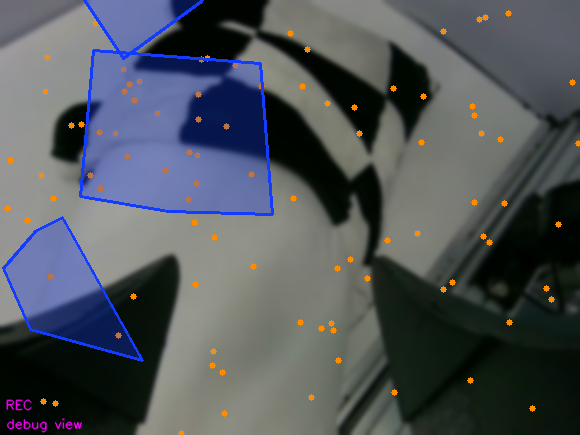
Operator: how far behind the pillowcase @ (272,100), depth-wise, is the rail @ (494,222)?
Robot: Approximately 0.237 m.
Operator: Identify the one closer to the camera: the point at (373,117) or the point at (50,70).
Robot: The point at (373,117).
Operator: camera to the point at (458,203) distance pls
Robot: Approximately 0.554 m.
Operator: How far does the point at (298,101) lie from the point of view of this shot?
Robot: Approximately 0.330 m.
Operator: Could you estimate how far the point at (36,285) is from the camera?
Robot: Approximately 0.433 m.
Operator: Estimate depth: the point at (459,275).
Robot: Approximately 0.516 m.
